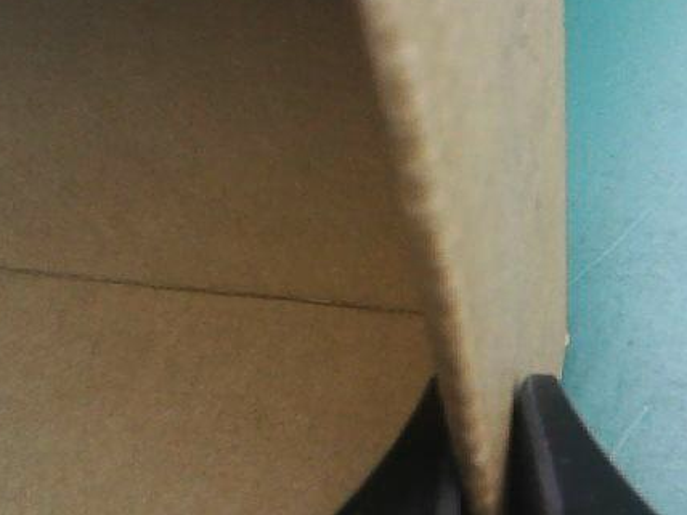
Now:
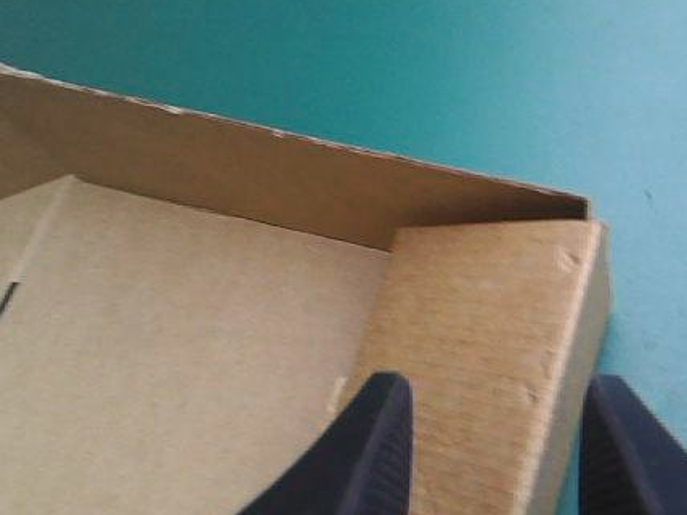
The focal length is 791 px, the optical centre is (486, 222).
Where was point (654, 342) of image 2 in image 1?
out of view
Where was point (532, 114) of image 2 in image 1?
out of view
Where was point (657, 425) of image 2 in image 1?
on the gripper
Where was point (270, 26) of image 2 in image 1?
out of view
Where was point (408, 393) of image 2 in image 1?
on the gripper
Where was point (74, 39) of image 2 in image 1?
out of view
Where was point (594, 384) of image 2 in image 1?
on the gripper
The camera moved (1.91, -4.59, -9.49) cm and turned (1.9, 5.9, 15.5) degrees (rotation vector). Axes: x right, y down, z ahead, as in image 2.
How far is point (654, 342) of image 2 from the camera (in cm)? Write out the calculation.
In image 1: out of view, so can't triangulate
Depth by eye ≈ 33.2 cm
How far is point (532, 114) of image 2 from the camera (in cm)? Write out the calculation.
In image 1: out of view, so can't triangulate
Depth by eye ≈ 38.6 cm
